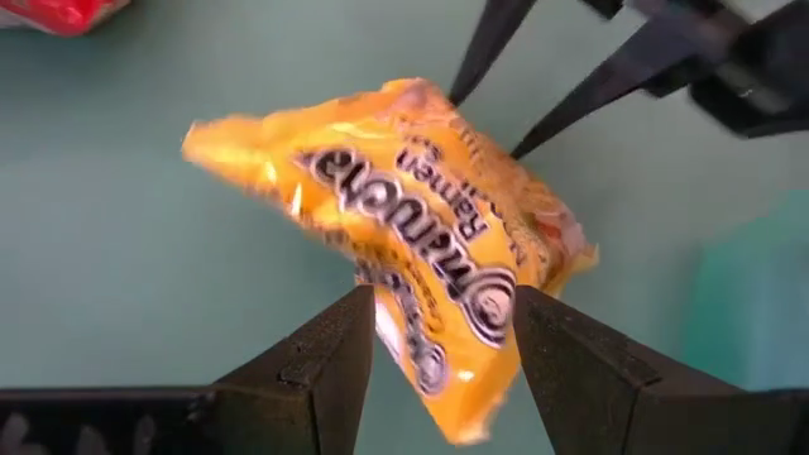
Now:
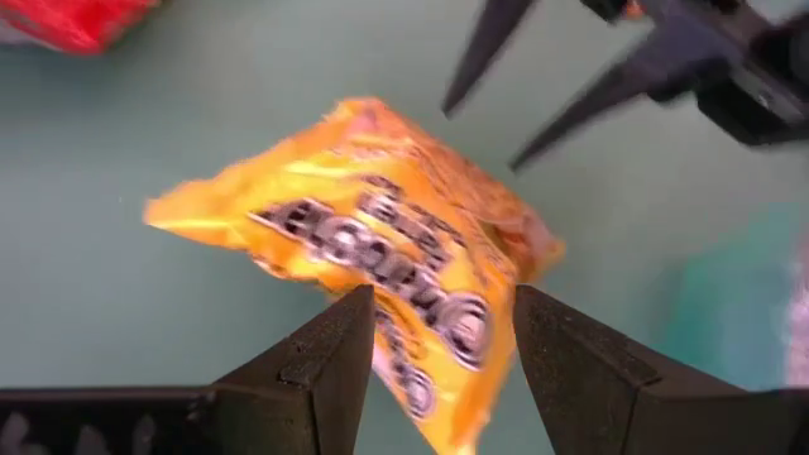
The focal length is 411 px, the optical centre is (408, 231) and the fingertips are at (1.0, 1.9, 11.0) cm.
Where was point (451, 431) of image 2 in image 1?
[462, 412]
